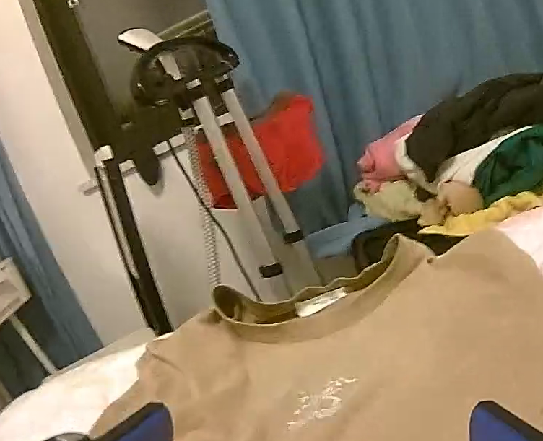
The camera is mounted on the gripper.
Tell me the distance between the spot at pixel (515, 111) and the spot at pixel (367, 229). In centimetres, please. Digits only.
47.0

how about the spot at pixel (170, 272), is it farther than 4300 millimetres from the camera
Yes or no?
No

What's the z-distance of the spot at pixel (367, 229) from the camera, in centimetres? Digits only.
133.2

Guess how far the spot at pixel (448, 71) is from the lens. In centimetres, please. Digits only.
145.6

